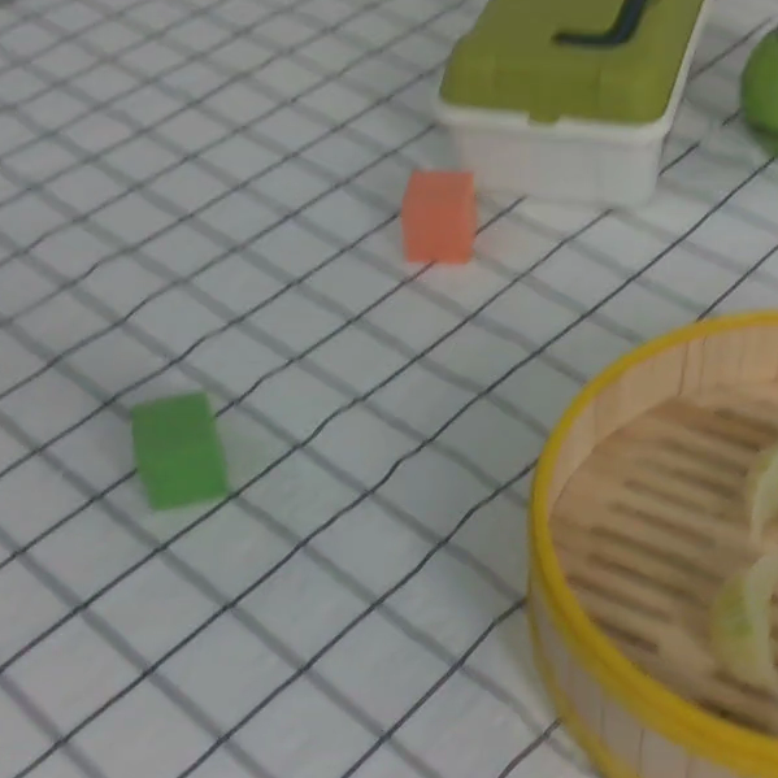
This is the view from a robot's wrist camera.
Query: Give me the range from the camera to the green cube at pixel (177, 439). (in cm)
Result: 51.8 centimetres
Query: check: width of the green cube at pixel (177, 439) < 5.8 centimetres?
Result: Yes
